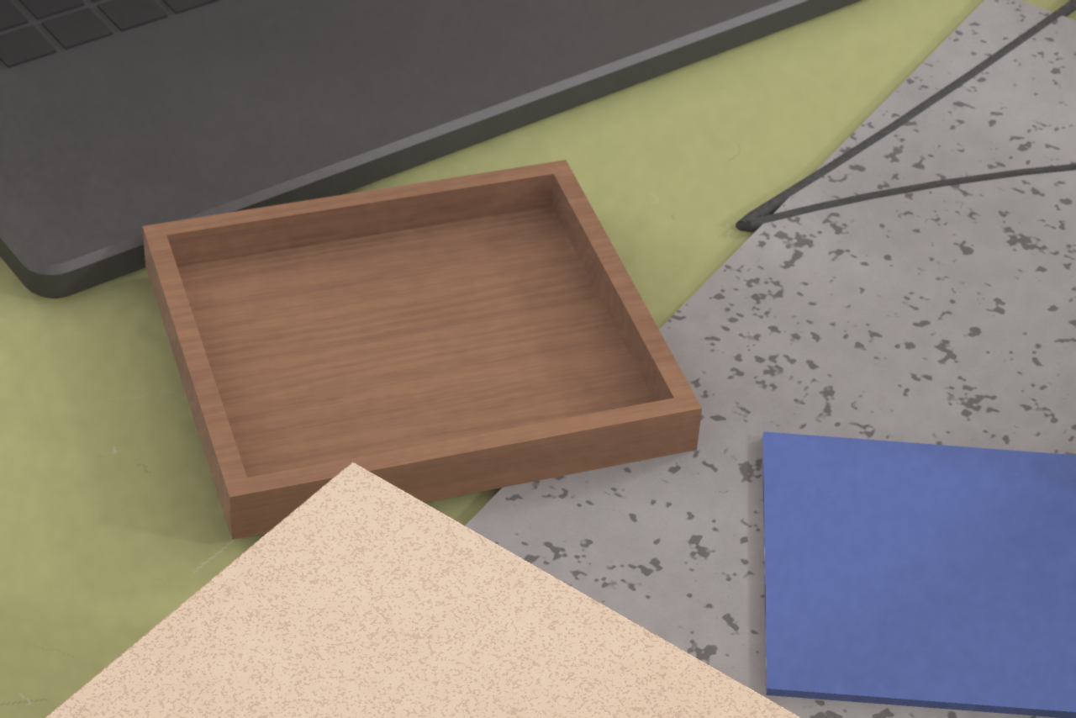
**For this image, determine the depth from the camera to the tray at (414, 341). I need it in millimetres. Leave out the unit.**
646

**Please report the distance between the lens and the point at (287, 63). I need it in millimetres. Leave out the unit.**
731

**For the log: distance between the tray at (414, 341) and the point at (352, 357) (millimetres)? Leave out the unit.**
18

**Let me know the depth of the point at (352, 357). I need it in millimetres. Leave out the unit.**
640

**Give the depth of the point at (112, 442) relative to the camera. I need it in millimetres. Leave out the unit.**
620

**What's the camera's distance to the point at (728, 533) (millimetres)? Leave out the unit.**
601

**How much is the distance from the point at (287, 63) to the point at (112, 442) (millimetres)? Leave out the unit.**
161

